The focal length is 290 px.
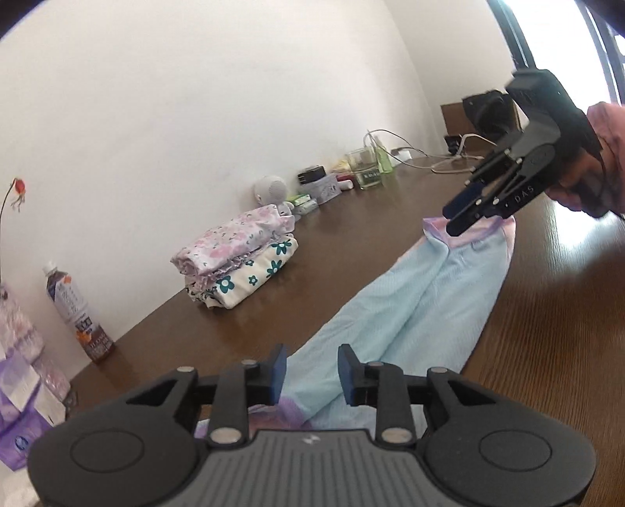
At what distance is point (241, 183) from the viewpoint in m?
0.685

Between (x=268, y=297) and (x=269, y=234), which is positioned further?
(x=269, y=234)

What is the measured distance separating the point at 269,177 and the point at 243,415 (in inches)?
26.55

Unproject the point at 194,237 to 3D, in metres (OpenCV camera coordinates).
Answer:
(-0.268, -0.101, 0.616)

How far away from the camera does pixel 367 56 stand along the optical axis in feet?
3.212

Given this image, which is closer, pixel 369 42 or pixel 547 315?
pixel 547 315

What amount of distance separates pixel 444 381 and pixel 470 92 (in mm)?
1711

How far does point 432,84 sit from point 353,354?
174.1 cm

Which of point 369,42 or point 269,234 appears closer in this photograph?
point 269,234

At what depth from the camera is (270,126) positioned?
718 mm

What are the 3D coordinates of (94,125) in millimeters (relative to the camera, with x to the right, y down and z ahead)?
(-459, -331, 415)

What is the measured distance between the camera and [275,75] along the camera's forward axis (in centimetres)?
70.2

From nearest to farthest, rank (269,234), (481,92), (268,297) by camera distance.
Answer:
(268,297) → (269,234) → (481,92)

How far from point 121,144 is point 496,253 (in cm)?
69.3

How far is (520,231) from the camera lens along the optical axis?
0.985 feet

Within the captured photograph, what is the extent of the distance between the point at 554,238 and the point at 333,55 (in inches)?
40.17

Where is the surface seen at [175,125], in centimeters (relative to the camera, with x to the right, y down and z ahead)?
(-31.6, -36.1, 54.5)

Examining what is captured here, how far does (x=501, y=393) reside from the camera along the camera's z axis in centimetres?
15.2

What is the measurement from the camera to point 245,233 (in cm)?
41.6

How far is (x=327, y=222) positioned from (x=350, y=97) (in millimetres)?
661

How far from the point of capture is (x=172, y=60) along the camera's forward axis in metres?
0.497

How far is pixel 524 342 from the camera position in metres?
0.176

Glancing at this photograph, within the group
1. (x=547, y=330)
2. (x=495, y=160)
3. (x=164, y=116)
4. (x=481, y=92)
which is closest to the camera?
(x=547, y=330)
